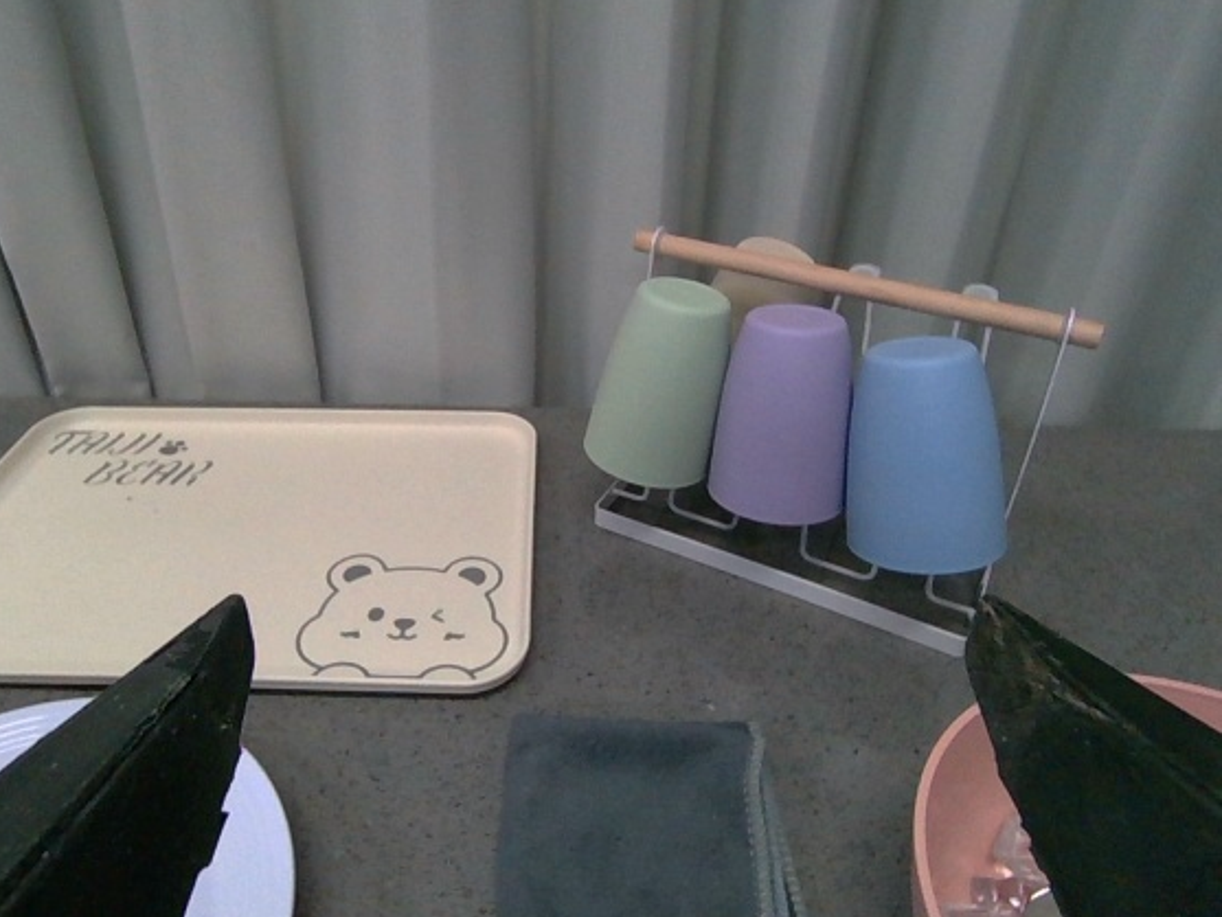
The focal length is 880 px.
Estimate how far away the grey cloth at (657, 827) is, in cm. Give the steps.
Actual size ≈ 12.1 cm
Edges: (501, 827), (779, 827)
Apparent size = 779 − 501 = 278 px
Depth = focal length × actual size / apparent size = 880 × 12.1 / 278 = 38.3 cm
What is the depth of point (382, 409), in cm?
70.2
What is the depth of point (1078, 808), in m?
0.083
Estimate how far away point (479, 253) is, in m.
0.652
